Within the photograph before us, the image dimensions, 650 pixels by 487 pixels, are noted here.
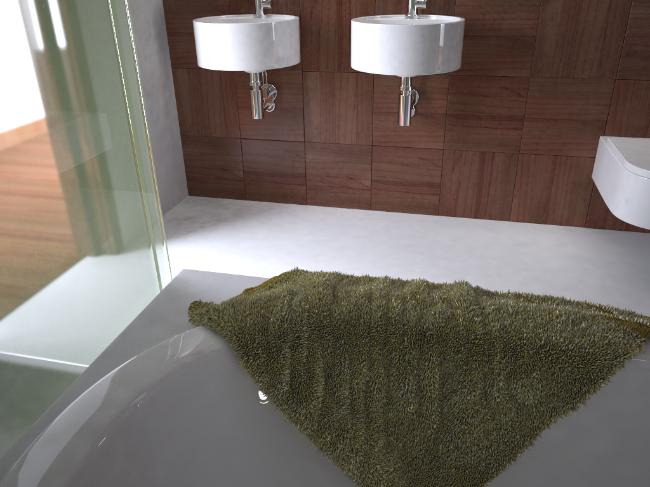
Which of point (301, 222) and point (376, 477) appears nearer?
point (376, 477)

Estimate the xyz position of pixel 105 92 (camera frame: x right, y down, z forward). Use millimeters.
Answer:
(-371, -254, 950)

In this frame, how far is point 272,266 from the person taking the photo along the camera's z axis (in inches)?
86.4

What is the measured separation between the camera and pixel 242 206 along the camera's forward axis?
9.02 ft

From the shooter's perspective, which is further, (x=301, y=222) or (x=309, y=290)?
(x=301, y=222)

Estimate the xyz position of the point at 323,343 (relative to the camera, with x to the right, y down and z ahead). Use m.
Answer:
(0.00, 0.17, 0.96)

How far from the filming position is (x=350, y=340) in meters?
0.96

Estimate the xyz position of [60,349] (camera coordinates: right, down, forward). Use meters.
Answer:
(-0.42, 0.17, 0.90)

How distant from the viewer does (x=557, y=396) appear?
3.00ft

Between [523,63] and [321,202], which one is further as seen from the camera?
[321,202]

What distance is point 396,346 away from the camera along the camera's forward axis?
95cm

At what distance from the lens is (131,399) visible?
32.8 inches

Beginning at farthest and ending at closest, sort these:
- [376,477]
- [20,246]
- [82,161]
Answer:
1. [376,477]
2. [82,161]
3. [20,246]

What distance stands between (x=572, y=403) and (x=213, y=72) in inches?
84.9

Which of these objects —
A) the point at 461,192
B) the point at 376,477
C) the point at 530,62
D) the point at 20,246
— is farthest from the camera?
the point at 461,192

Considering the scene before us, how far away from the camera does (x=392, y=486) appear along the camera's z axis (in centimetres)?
100

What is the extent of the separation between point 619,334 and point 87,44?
3.19 ft

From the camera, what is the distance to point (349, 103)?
2.48 m

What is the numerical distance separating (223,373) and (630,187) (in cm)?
158

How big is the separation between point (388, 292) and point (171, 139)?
1.92 meters

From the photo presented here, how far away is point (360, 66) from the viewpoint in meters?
2.05

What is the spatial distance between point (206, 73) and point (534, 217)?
1.62 meters

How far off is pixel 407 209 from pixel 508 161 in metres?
0.49
